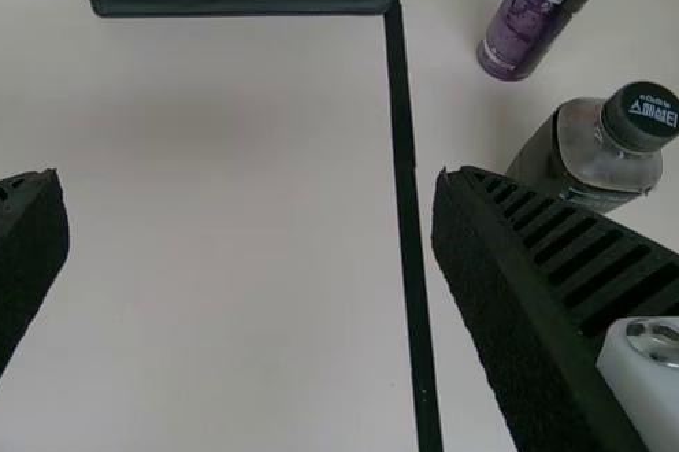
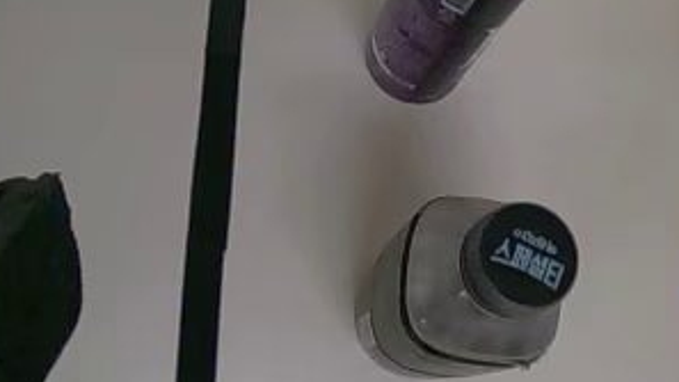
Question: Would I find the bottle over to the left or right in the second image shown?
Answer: right

